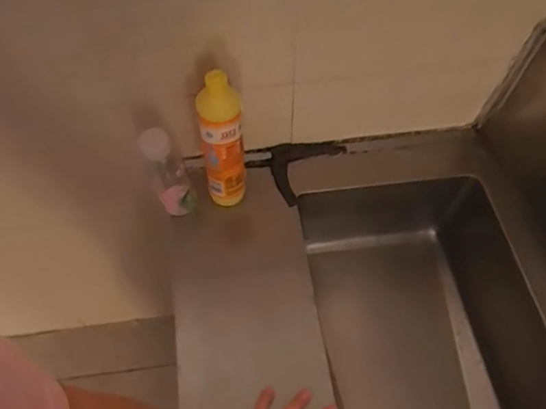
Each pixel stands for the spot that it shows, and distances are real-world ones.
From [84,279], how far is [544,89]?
1009 millimetres

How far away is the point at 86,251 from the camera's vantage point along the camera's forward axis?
1071mm

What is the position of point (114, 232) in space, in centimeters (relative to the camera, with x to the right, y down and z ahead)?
(-34.5, 6.0, 103.4)

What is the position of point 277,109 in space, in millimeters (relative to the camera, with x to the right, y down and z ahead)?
(6, -143, 731)

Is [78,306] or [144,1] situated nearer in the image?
[144,1]

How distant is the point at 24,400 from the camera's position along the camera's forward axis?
0.306 m

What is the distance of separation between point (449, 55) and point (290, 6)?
28.3cm

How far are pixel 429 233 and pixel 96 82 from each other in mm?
626

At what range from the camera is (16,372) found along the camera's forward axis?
0.313 meters

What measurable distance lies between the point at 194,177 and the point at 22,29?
1.196 ft

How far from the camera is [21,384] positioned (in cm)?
31.0

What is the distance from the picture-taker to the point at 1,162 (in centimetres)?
82.5

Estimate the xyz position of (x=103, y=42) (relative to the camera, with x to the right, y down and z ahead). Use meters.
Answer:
(-0.183, -0.176, 0.515)

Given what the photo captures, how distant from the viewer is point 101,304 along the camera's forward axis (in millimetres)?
1243

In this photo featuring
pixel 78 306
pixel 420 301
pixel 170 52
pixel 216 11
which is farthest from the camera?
pixel 78 306

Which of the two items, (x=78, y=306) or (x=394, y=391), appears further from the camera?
(x=78, y=306)

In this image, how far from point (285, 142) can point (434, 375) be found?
53.0 centimetres

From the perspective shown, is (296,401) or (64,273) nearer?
(296,401)

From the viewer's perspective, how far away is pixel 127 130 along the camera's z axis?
755 millimetres

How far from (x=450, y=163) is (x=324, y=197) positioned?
220 millimetres

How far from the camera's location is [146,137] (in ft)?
2.113

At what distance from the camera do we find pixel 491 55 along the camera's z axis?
2.342 ft

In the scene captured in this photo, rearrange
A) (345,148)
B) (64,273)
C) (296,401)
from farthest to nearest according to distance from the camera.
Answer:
(64,273) → (345,148) → (296,401)
